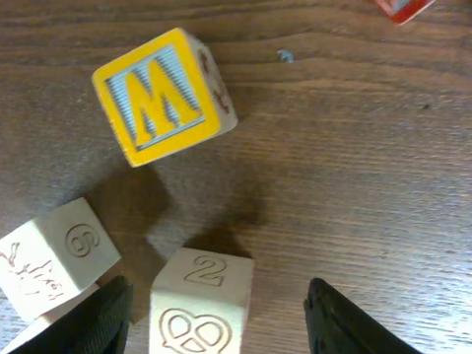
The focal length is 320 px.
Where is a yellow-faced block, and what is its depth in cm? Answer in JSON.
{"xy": [159, 85], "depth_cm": 8.9}
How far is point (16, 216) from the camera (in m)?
0.146
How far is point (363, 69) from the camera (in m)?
0.106
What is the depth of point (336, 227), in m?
0.117
